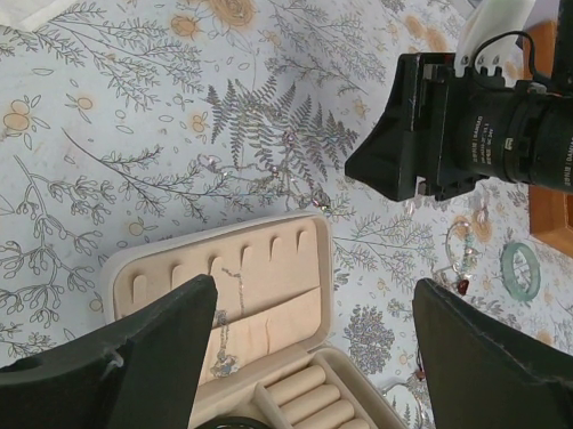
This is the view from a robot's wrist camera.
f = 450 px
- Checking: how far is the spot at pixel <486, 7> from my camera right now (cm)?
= 26.4
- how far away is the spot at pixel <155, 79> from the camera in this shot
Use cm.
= 33.6
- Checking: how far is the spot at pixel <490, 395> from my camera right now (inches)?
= 3.1
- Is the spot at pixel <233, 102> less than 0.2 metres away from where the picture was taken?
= no
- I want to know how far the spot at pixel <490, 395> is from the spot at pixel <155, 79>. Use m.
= 0.319
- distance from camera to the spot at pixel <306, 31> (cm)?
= 43.3
